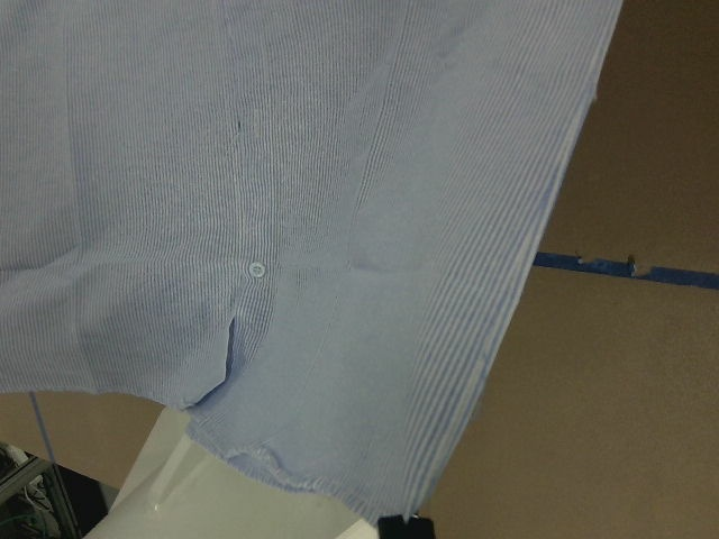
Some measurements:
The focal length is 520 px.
Depth ordering question: the point at (75, 462) in front of the point at (640, 494) relative to the camera? True or false?
false

If I'm looking through this camera, how far away is the point at (37, 237)? Answer in centimetres. Number only.
30.0

Tell me by how much the point at (667, 510) is farther from the camera than the point at (208, 398). Answer in centimetres. Number only.
10.7

Quick one: depth of the point at (604, 156)? Answer in centimetres. Number only.
30.8

Find the depth of the point at (583, 489). Answer in centimetres. Number only.
39.9

How far apart are the point at (667, 510) and the point at (37, 237) in real space, point to point? Answer in centimetres. Number only.
46.2

